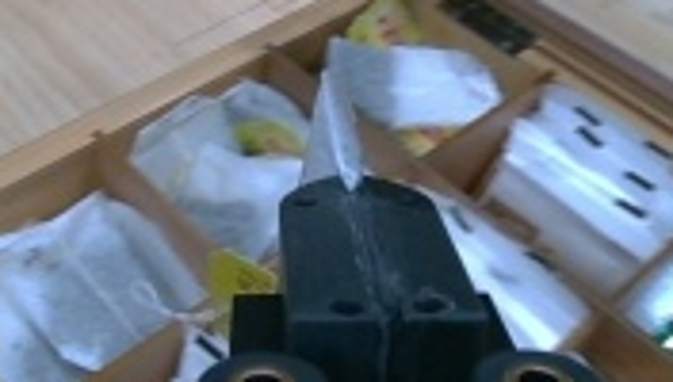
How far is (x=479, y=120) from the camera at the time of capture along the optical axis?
0.275m

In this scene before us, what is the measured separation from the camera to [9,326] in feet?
0.733

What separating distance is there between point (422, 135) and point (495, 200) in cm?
3.5

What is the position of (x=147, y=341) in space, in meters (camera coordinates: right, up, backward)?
(-0.047, -0.037, -0.204)

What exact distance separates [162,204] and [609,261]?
0.131 meters

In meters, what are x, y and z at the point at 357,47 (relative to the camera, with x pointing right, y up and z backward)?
(0.007, 0.052, -0.301)

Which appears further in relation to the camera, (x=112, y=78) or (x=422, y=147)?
(x=112, y=78)

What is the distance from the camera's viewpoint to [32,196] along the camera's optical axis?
0.791ft

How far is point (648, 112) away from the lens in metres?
0.281

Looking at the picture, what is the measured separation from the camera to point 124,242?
0.243 m

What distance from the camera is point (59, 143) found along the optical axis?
245mm

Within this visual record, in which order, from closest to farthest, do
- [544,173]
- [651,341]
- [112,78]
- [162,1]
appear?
[651,341]
[544,173]
[112,78]
[162,1]

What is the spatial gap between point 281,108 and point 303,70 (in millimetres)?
16

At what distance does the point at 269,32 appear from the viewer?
29.0 centimetres

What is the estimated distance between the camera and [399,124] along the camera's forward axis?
283mm

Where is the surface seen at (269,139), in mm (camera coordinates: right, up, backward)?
(-22, 17, -272)

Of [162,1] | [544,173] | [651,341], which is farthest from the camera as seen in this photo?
[162,1]

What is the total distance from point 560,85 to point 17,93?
0.231 metres

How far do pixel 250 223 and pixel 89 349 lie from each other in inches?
2.30

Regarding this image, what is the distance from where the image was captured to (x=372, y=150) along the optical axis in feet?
0.861

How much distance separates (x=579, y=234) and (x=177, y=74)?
13.6 centimetres

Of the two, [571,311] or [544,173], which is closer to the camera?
[571,311]
